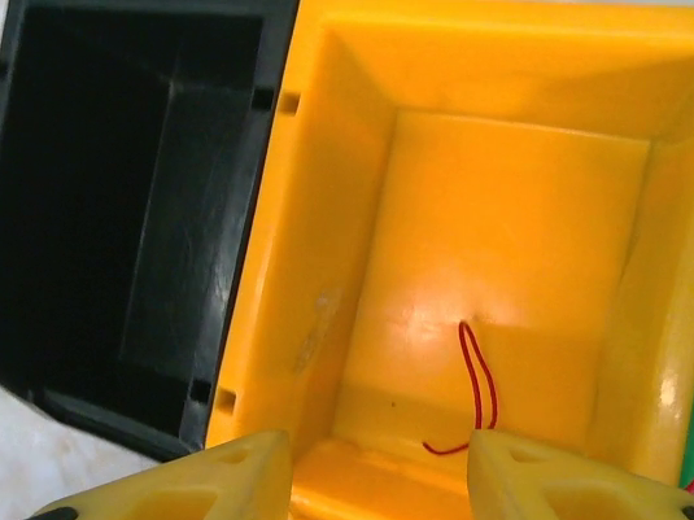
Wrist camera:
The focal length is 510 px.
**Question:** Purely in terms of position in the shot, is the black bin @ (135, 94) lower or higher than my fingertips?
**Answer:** higher

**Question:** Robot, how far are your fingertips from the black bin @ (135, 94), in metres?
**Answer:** 0.211 m

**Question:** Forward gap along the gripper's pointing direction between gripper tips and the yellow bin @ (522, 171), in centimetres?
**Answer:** 12.6 cm

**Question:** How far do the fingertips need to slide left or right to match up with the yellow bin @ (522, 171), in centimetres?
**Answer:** 5.7 cm to the right

